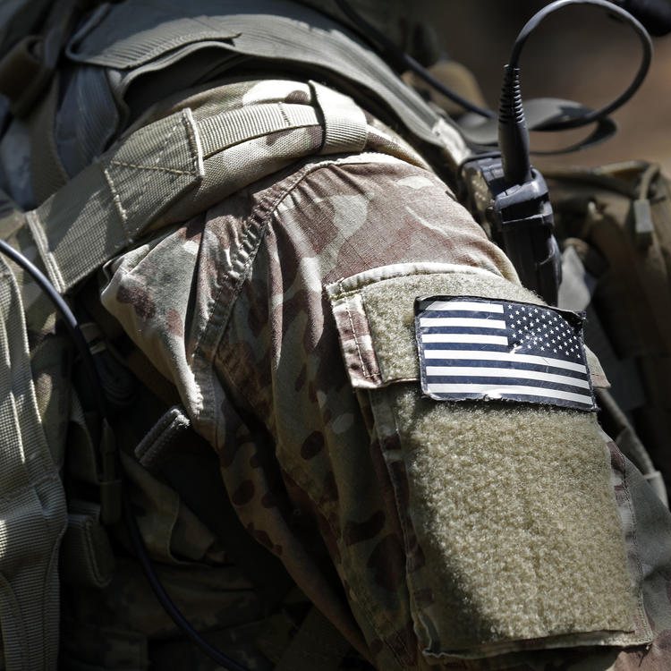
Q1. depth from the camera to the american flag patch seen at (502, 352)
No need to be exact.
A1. Approx. 25 in.

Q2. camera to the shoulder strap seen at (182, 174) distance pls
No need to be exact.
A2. Approx. 27 in.

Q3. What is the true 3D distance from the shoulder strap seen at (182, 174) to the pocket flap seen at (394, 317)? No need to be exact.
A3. Approx. 6 in.

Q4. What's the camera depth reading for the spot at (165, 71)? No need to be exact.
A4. Approx. 29 in.

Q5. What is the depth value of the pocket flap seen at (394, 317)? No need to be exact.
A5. Approx. 25 in.

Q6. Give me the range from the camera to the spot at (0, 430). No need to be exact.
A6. Approx. 27 in.

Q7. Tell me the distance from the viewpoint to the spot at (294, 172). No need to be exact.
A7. Approx. 27 in.

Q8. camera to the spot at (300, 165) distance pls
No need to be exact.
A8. Approx. 27 in.

